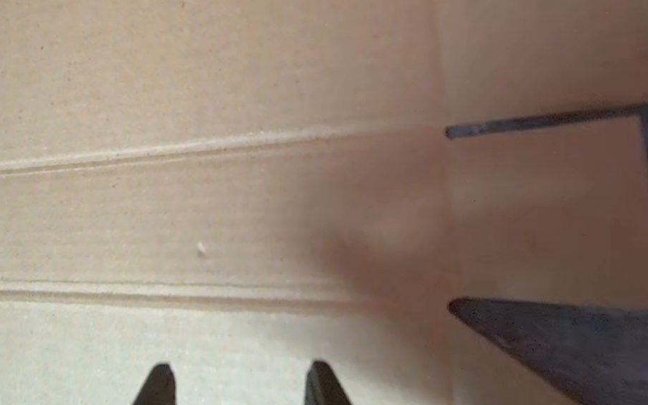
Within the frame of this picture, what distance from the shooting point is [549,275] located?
124mm

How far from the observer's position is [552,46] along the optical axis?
11.6cm

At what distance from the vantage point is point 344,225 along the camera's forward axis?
0.13 meters

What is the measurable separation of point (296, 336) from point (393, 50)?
0.247 feet

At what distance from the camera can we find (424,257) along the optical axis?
128mm

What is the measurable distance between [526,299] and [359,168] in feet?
0.15

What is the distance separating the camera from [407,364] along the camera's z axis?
132 millimetres

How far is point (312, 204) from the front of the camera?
0.13m

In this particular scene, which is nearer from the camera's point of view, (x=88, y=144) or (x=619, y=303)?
(x=619, y=303)

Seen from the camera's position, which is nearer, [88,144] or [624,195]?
[624,195]

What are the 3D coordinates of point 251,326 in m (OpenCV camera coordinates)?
(-0.022, 0.032, 0.140)

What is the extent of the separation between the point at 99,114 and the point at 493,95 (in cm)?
11.4

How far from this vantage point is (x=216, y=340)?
0.467 feet

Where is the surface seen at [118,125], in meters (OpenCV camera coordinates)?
(-0.065, -0.022, 0.142)

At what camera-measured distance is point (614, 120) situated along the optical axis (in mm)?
117

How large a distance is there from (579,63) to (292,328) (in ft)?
0.30

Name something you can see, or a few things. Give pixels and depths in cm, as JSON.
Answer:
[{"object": "cardboard", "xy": [149, 38], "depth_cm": 13.7}]
